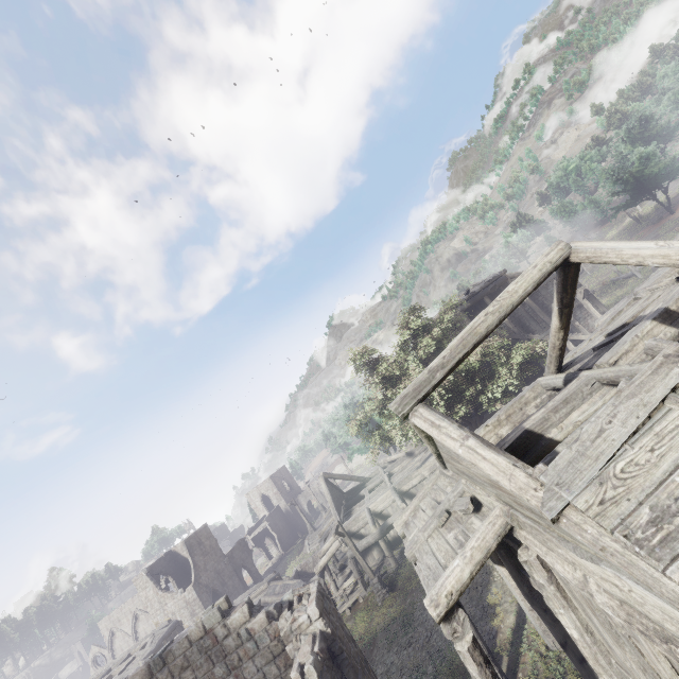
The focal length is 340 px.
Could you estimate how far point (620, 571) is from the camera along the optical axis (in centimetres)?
370

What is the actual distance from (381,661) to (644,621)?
54.4ft

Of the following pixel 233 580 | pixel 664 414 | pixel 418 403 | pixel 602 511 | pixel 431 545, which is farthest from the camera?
pixel 233 580

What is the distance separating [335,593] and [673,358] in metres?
25.4

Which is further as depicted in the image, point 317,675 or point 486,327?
point 317,675

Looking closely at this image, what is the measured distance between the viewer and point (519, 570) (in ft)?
26.3

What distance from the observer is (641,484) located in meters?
3.68

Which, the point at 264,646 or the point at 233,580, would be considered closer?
the point at 264,646

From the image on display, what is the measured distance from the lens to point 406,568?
62.8 feet

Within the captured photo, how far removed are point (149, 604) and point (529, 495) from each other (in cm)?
4579

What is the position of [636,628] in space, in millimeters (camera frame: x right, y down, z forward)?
(3250, 3168, 3721)

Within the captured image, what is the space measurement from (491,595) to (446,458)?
31.3ft

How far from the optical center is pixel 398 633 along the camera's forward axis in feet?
52.6

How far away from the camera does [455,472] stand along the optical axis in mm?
9336

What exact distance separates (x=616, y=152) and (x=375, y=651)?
97012 millimetres

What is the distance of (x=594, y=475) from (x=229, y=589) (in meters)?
45.2

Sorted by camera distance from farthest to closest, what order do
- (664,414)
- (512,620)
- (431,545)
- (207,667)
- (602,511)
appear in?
(512,620) → (207,667) → (431,545) → (664,414) → (602,511)

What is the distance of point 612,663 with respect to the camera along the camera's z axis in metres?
5.86

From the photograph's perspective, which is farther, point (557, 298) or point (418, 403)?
point (557, 298)

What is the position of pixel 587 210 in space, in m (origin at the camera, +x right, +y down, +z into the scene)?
(57.55, -29.95, 78.88)

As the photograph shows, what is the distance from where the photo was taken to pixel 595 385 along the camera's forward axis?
28.8 ft

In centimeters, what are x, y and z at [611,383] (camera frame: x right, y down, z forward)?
(678, 110, 845)

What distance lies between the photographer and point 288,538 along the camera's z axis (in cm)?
5319
